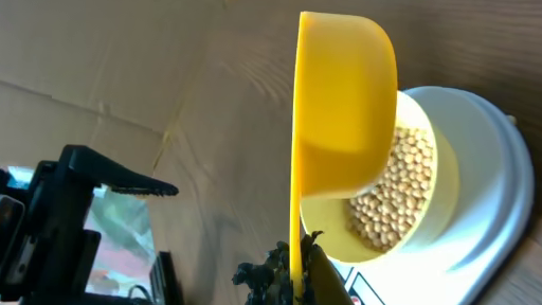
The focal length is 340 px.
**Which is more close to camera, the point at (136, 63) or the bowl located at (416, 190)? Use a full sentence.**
Comparing the point at (136, 63) with the bowl located at (416, 190), the nearer to the camera is the bowl located at (416, 190).

